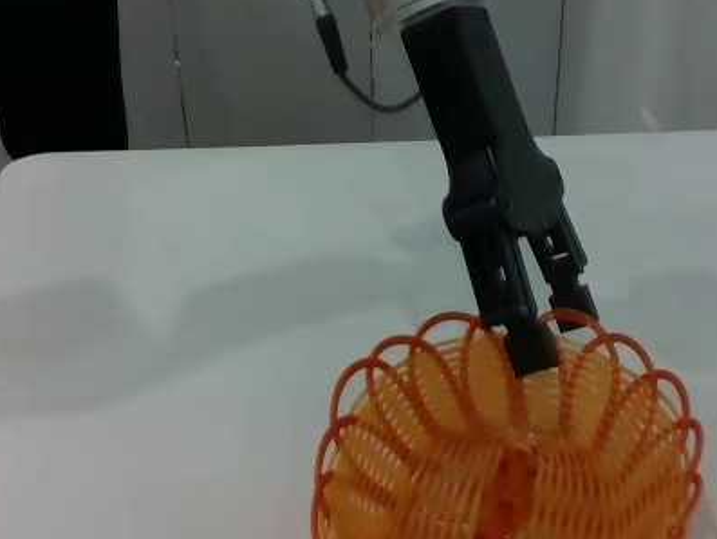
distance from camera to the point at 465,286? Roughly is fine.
about 0.60 m

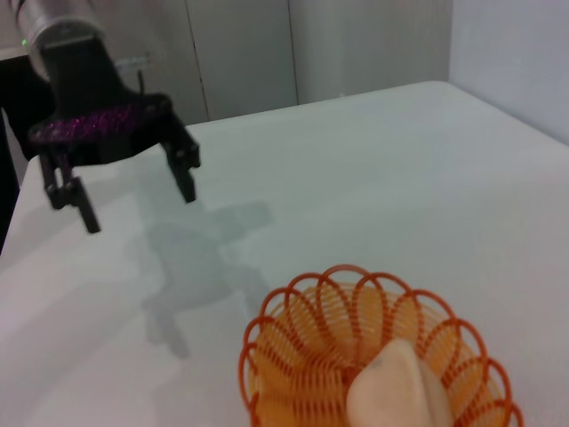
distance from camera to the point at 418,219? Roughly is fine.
about 0.51 m

